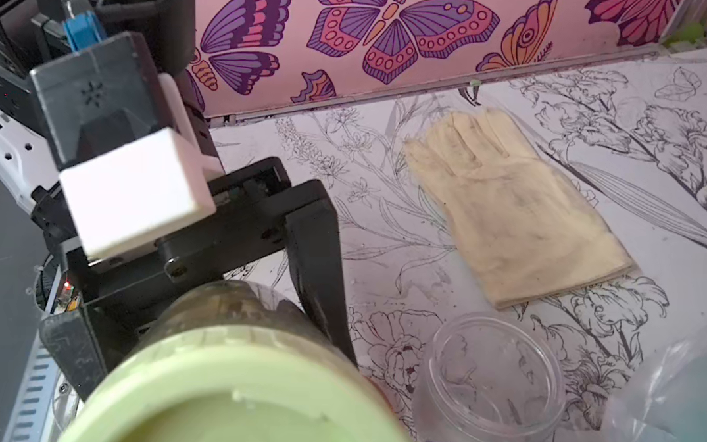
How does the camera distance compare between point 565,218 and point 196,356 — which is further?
point 565,218

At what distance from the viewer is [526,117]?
628 millimetres

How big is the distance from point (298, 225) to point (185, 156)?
9.0 centimetres

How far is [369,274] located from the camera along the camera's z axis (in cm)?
48.4

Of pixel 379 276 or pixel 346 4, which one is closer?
pixel 379 276

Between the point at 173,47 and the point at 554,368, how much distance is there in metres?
0.29

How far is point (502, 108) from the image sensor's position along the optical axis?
63.8cm

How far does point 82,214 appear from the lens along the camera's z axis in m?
0.10

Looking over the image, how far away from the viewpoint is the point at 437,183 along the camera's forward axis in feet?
1.81

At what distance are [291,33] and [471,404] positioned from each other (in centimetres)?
51.6

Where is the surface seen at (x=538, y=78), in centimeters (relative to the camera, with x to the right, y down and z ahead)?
(23.0, -17.5, 67.3)

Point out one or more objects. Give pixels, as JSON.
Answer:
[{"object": "empty clear jar", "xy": [493, 381]}]

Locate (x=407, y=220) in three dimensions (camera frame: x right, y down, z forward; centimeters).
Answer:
(5.3, -0.1, 52.9)

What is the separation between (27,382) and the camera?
0.39 m

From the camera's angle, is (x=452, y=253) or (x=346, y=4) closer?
(x=452, y=253)

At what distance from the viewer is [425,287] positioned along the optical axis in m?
0.48

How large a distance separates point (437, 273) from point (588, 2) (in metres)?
0.46

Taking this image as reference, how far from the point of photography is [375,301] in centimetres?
46.6
